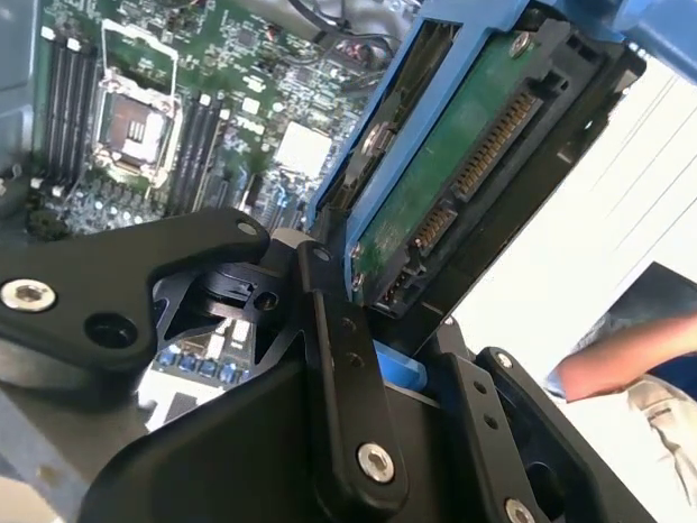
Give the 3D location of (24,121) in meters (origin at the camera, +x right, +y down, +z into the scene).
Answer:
(-0.310, -0.134, 0.421)

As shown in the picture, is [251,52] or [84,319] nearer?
[84,319]

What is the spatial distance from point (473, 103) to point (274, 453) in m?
0.085

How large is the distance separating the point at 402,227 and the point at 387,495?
6.6 centimetres

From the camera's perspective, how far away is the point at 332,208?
151 millimetres

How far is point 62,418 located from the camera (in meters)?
0.062

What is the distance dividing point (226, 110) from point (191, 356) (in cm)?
24.7

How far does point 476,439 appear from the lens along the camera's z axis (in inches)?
3.21

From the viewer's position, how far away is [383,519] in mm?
62

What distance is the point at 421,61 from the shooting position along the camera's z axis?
14.2 cm

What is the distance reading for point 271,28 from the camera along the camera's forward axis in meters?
0.396

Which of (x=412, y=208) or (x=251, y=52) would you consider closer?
(x=412, y=208)

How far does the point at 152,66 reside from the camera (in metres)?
0.415

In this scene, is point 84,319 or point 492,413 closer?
point 84,319

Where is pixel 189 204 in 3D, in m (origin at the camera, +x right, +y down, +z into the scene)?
(-0.175, -0.062, 0.486)

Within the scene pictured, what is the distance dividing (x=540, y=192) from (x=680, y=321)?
90.2 cm

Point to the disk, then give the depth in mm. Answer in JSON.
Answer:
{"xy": [462, 165], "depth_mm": 99}

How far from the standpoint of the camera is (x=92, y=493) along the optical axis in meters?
0.053
